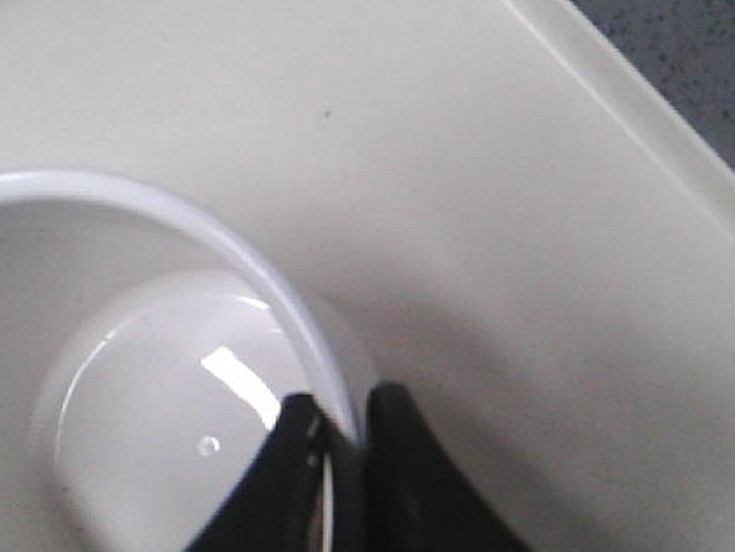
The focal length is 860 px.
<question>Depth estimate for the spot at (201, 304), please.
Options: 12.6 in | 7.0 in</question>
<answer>7.0 in</answer>
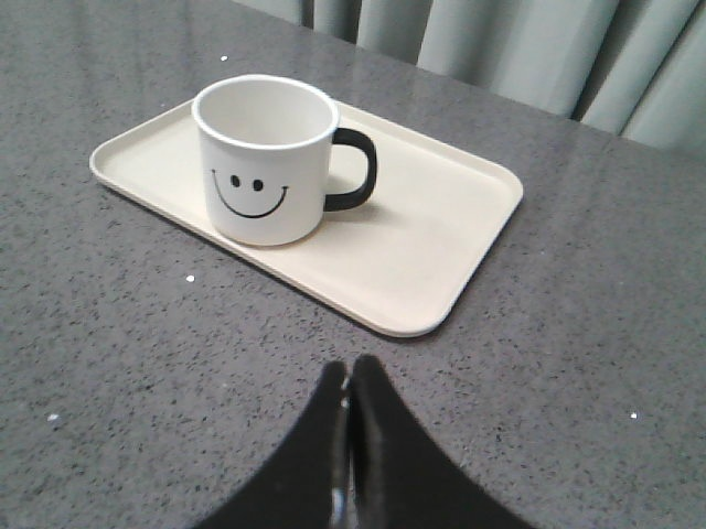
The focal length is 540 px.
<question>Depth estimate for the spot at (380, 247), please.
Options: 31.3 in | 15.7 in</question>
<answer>15.7 in</answer>
